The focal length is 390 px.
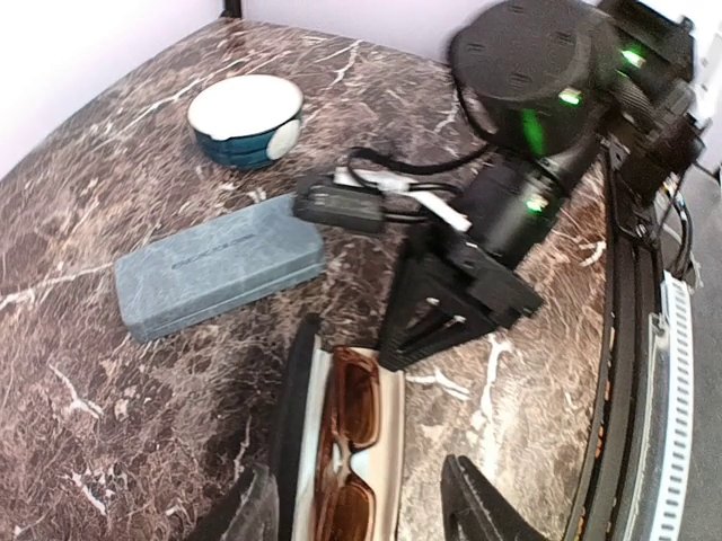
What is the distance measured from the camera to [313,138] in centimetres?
40.5

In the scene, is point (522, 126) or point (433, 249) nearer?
point (522, 126)

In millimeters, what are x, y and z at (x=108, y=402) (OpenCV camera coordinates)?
(-179, 97, 236)

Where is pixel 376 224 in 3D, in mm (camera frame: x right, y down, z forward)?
(13, -25, 208)

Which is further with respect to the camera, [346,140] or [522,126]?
[346,140]

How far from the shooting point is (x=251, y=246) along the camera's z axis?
0.912 ft

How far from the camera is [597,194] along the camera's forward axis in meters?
0.399

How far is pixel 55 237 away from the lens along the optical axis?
1.021ft

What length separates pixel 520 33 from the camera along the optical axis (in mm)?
130

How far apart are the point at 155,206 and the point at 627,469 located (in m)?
0.482

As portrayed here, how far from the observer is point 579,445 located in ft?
0.791

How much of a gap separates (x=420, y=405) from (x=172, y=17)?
0.715 meters

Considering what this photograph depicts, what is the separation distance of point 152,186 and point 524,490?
42.4cm

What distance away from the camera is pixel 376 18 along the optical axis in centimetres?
58.2

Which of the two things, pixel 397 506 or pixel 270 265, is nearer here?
pixel 397 506

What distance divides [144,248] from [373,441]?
0.717 feet

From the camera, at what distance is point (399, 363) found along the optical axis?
0.245 metres

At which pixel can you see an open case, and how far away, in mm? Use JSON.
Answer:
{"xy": [296, 418], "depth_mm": 176}
